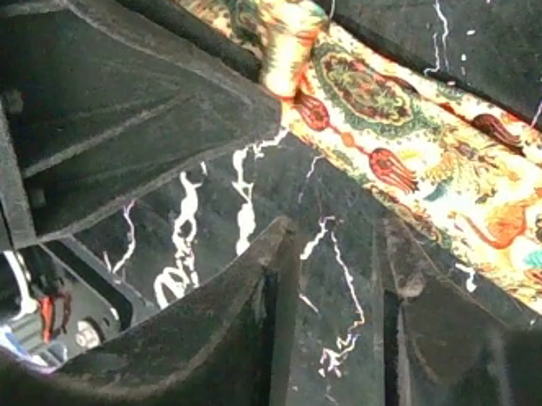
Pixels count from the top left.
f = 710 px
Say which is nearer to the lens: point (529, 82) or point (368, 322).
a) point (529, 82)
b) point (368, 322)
a
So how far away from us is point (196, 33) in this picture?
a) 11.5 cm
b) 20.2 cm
b
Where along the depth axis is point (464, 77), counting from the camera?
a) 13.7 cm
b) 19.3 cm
b
